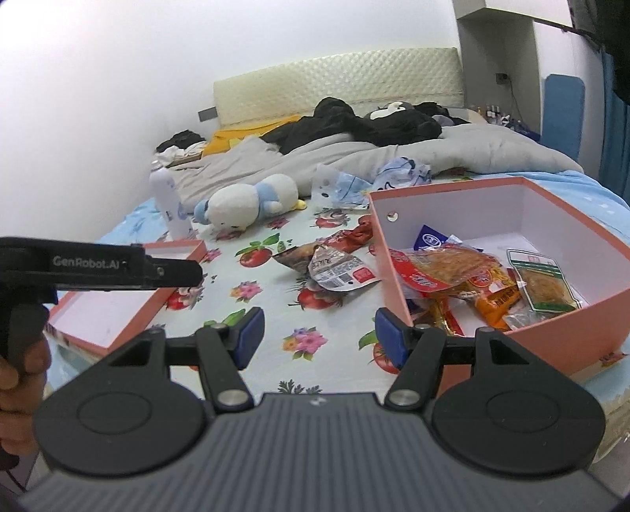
Input: Looking at this image, is the packet at column 334, row 263 narrow enough for a gripper whose fingers open to 4cm?
Output: Nope.
Input: For the orange packet at column 456, row 268 to end up at the packet at column 334, row 263, does it shift right or left?
Output: Left.
